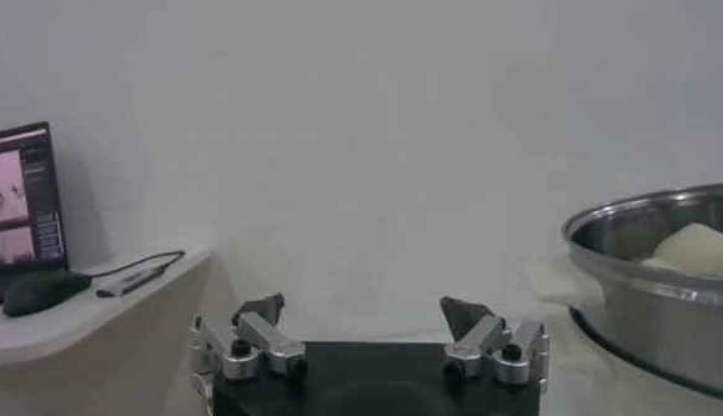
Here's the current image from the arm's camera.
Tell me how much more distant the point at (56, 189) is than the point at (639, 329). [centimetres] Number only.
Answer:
38.5
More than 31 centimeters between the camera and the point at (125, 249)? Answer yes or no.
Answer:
yes
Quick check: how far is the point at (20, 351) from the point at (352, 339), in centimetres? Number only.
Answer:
46.7
